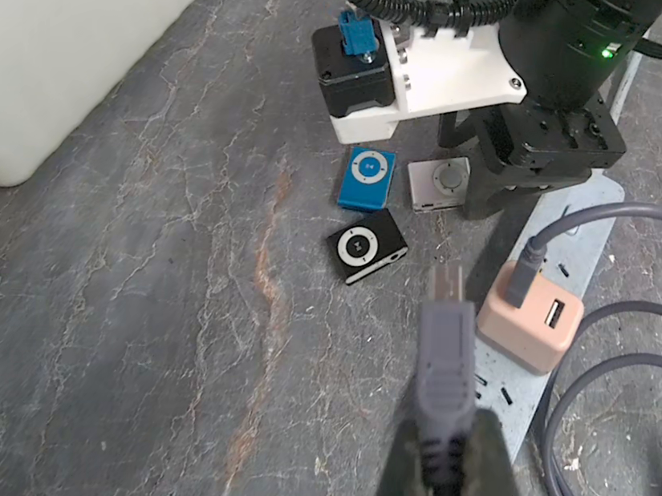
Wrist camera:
Between the grey plug at (444,342) and the pink charger at (532,330), the one that comes first in depth is the grey plug.
From the lens, the spot at pixel (50,53) is about 33.3 cm away.
Taking depth into account, the grey plug at (444,342) and the pink charger at (532,330) are 14.9 cm apart.
The distance between the lens and the spot at pixel (481,66) is 23.3 cm.
A string stretched from the spot at pixel (481,66) to the spot at pixel (237,316) would measure 18.6 cm.
